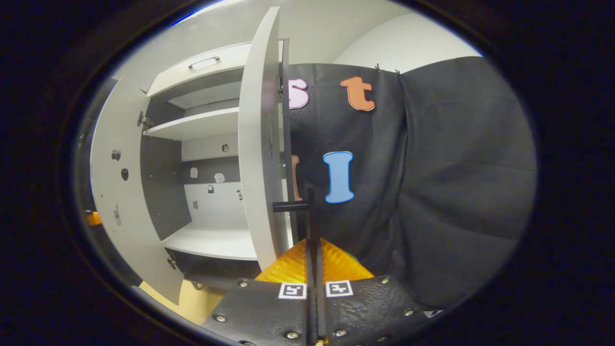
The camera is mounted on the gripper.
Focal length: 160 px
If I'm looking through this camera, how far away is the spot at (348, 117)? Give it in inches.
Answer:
28.3in
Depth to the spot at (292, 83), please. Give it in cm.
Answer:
67.6cm
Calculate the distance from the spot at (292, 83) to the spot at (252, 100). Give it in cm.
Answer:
76.0cm
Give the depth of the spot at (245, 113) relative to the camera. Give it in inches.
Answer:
3.9in
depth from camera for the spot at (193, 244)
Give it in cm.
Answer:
38.9cm
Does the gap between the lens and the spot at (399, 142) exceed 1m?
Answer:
no
